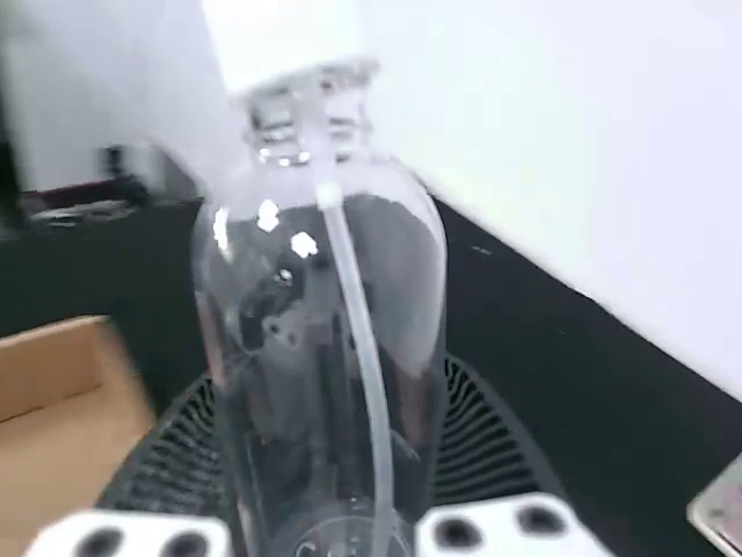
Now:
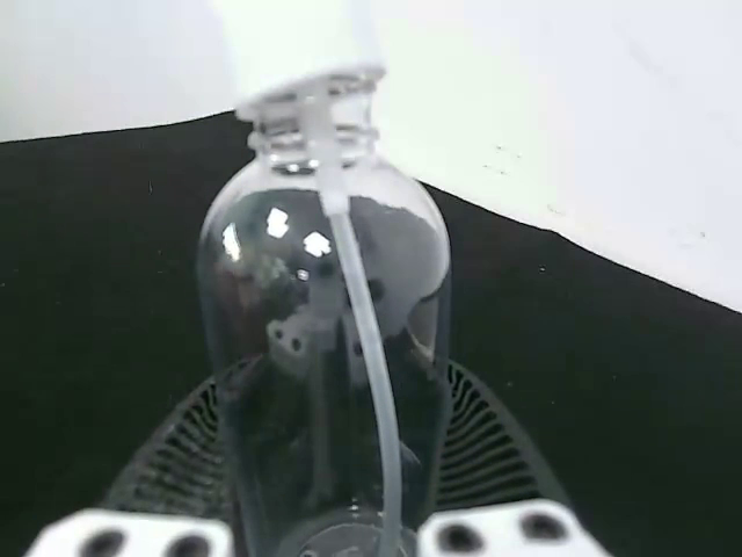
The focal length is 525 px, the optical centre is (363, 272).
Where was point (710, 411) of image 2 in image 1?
[657, 457]
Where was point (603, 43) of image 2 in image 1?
[645, 170]
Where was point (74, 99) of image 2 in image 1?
[220, 113]
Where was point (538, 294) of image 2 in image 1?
[563, 358]
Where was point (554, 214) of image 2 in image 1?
[595, 283]
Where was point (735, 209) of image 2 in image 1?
[729, 307]
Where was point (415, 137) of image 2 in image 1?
[495, 204]
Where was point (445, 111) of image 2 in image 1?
[521, 190]
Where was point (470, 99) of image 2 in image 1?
[541, 185]
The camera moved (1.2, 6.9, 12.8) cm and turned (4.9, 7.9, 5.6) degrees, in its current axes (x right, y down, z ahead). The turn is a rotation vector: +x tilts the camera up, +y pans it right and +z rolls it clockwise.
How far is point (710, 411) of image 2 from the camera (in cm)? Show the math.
In image 1: (657, 457)
Lens distortion: small
With the camera's turn undone = (657, 457) rotated by (-4.9, -7.9, -5.6) degrees = (593, 469)
Shift in x = 593 - 710 = -117 px
Pixels from centre = 593 - 363 = 230 px
Depth = (focal length * move right - pixels from centre * move ahead) / shift = (525 * 1.2 - 230 * 12.8) / (-117) = (630 - 2944) / (-117) = -2314 / (-117) = 19.8 cm
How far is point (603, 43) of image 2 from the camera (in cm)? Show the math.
In image 1: (645, 170)
Lens distortion: small
With the camera's turn undone = (645, 170) rotated by (-4.9, -7.9, -5.6) degrees = (546, 199)
Shift in y = 199 - 43 = 156 px
Pixels from centre = 199 - 272 = -73 px
Depth = (focal length * move down - pixels from centre * move ahead) / shift = (525 * 6.9 - (-73) * 12.8) / 156 = (3622.5 - (-934.4)) / 156 = 4556.9 / 156 = 29.2 cm
